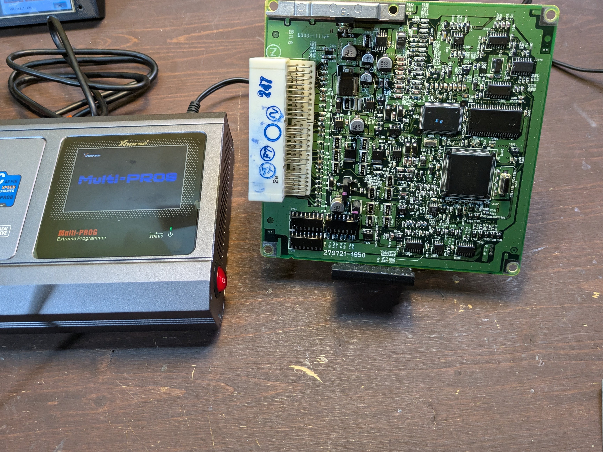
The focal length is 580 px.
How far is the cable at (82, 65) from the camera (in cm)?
46.7
